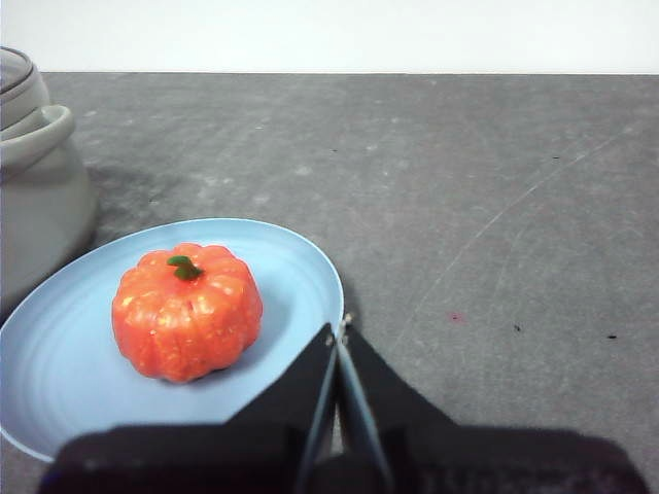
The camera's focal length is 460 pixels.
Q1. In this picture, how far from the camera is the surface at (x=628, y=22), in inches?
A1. It's roughly 24.8 inches from the lens.

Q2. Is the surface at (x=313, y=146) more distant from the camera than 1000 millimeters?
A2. no

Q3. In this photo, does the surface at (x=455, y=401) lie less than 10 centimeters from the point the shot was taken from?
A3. no

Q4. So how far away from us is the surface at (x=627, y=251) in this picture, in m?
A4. Close to 0.339 meters.

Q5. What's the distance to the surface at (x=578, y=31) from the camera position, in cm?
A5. It's 64.9 centimeters away.

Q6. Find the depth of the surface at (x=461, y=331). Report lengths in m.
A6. The depth is 0.287 meters.

